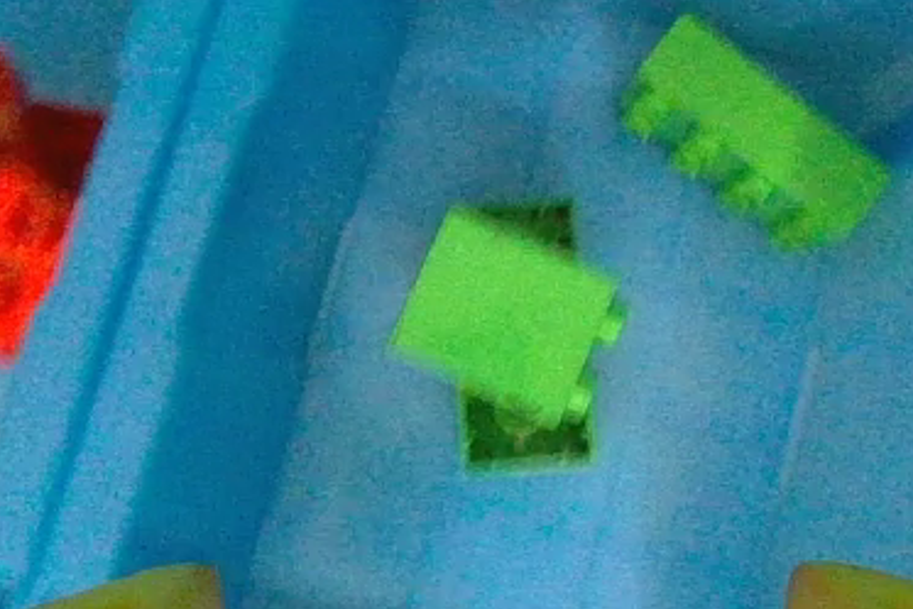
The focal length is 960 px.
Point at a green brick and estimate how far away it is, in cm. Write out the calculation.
Location: (737, 130)
Edge pixels: (647, 61), (855, 224)
Span in the image = sqrt((855 - 647)^2 + (224 - 61)^2) = 264 px
True span ≈ 6.2 cm
Depth = focal length * true span / span in the image = 960 * 6.2 / 264 = 22.5 cm
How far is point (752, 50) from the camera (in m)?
0.252
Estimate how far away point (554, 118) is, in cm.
25.7
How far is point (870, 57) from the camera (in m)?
0.231
